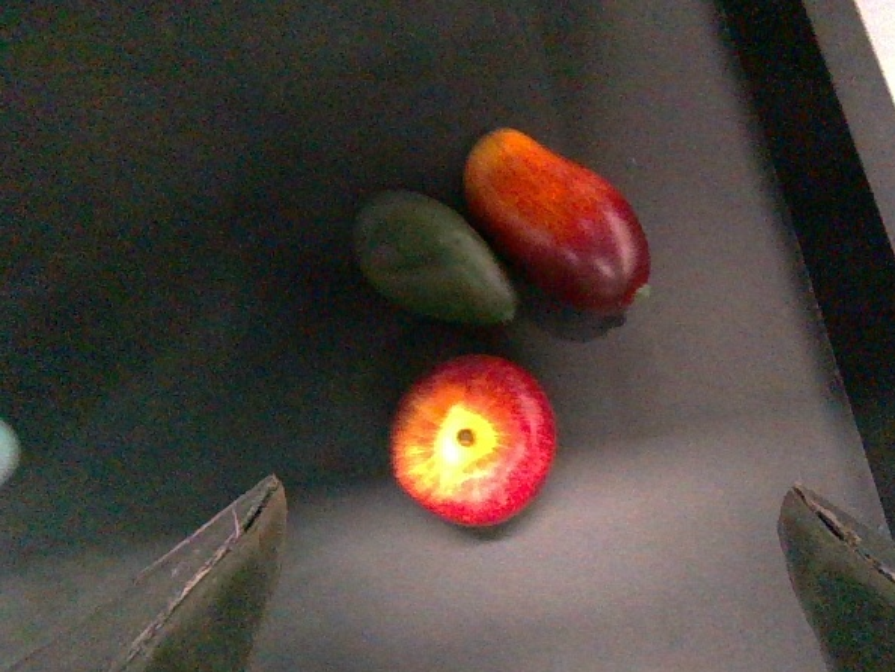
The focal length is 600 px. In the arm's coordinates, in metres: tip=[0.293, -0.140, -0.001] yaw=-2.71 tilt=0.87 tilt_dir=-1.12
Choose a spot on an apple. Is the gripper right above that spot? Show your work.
Apple: at (470, 437)
Spot straight below the gripper: (503, 560)
Offset right in the picture ≈ -0.015 m
Offset up in the picture ≈ 0.047 m
Picture right, in the arm's axes = (cos(yaw), sin(yaw)) = (cos(-2.71), sin(-2.71)) = (-0.908, -0.418)
Picture up, in the arm's axes = (-sin(yaw), cos(yaw)) = (0.418, -0.908)
Move = offset right · picture right + offset up · picture up = -0.015 · (-0.908, -0.418) + 0.047 · (0.418, -0.908) = (0.033, -0.036) m
New position = tip + move = (0.293, -0.140) + (0.033, -0.036) = (0.326, -0.176) m
Distance to move = √(0.033² + (-0.036)²) = 0.049 m
Lined up (within 0.02 m)? 0.049 ≥ 0.02, so no
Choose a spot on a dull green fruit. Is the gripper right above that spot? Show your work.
Dull green fruit: at (434, 261)
Spot straight below the gripper: (503, 560)
Offset right in the picture ≈ -0.034 m
Offset up in the picture ≈ 0.140 m
Picture right, in the arm's axes = (cos(yaw), sin(yaw)) = (cos(-2.71), sin(-2.71)) = (-0.908, -0.418)
Picture up, in the arm's axes = (-sin(yaw), cos(yaw)) = (0.418, -0.908)
Move = offset right · picture right + offset up · picture up = -0.034 · (-0.908, -0.418) + 0.140 · (0.418, -0.908) = (0.089, -0.113) m
New position = tip + move = (0.293, -0.140) + (0.089, -0.113) = (0.382, -0.253) m
Distance to move = √(0.089² + (-0.113)²) = 0.144 m
Lined up (within 0.02 m)? 0.144 ≥ 0.02, so no
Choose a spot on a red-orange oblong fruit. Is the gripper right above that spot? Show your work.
Red-orange oblong fruit: at (558, 216)
Spot straight below the gripper: (503, 560)
Offset right in the picture ≈ 0.027 m
Offset up in the picture ≈ 0.161 m
Picture right, in the arm's axes = (cos(yaw), sin(yaw)) = (cos(-2.71), sin(-2.71)) = (-0.908, -0.418)
Picture up, in the arm's axes = (-sin(yaw), cos(yaw)) = (0.418, -0.908)
Move = offset right · picture right + offset up · picture up = 0.027 · (-0.908, -0.418) + 0.161 · (0.418, -0.908) = (0.043, -0.157) m
New position = tip + move = (0.293, -0.140) + (0.043, -0.157) = (0.336, -0.297) m
Distance to move = √(0.043² + (-0.157)²) = 0.163 m
Lined up (within 0.02 m)? 0.163 ≥ 0.02, so no
